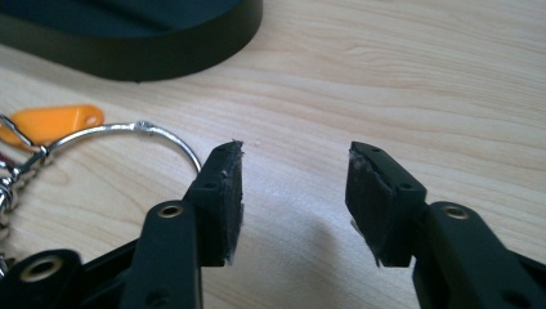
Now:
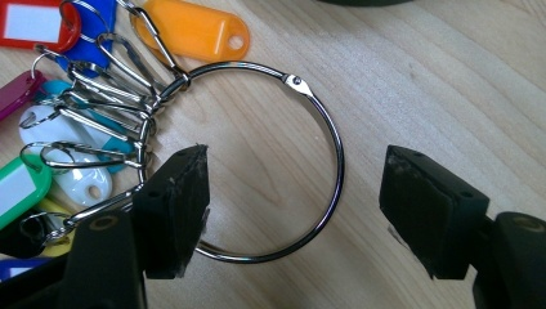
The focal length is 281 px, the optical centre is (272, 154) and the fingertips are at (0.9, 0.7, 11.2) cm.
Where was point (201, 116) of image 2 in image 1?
[64, 179]
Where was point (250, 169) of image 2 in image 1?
[118, 205]
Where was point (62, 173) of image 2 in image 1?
out of view
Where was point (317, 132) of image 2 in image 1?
[174, 156]
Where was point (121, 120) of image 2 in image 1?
out of view
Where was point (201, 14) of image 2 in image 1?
[58, 110]
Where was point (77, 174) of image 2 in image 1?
out of view
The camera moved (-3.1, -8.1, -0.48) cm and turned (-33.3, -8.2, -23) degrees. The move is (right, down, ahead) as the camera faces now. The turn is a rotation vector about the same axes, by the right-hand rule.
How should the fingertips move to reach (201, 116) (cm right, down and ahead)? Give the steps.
Same point in image 1: (64, 179)
Lens distortion: small
Without the rotation = (64, 179) rotated by (33.3, 8.2, 23) degrees = (126, -78)
Disparity in y = -78 − 116 = -194 px
Pixels from centre = -78 − 154 = -232 px
Depth = (focal length × move down − pixels from centre × move ahead) ÷ disparity = (281 × (-8.1) − (-232) × (-0.48)) ÷ (-194) = (-2276.1 − 111.36) ÷ (-194) = -2387.46 ÷ (-194) = 12.3 cm
Right of the camera = (x − centre x) × depth ÷ focal length = (201 − 272) × 12.3 ÷ 281 = -3.1 cm
Down from the camera = (y − centre y) × depth ÷ focal length = (116 − 154) × 12.3 ÷ 281 = -1.7 cm
Offset = (right, down, depth) − fingertips = (-3.1, -1.7, 12.3) − (0.9, 0.7, 11.2) = (-4.0, -2.4, 1.1) cm
Between the fingers? no
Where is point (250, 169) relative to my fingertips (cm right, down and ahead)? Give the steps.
Same point in image 1: (118, 205)
Lens distortion: small
Without the rotation = (118, 205) rotated by (33.3, 8.2, 23) degrees = (177, -22)
Disparity in y = -22 − 169 = -191 px
Pixels from centre = -22 − 154 = -176 px
Depth = (focal length × move down − pixels from centre × move ahead) ÷ disparity = (281 × (-8.1) − (-176) × (-0.48)) ÷ (-191) = (-2276.1 − 84.48) ÷ (-191) = -2360.58 ÷ (-191) = 12.4 cm
Right of the camera = (x − centre x) × depth ÷ focal length = (250 − 272) × 12.4 ÷ 281 = -1.0 cm
Down from the camera = (y − centre y) × depth ÷ focal length = (169 − 154) × 12.4 ÷ 281 = 0.7 cm
Offset = (right, down, depth) − fingertips = (-1.0, 0.7, 12.4) − (0.9, 0.7, 11.2) = (-1.9, 0.0, 1.2) cm
Between the fingers? maybe
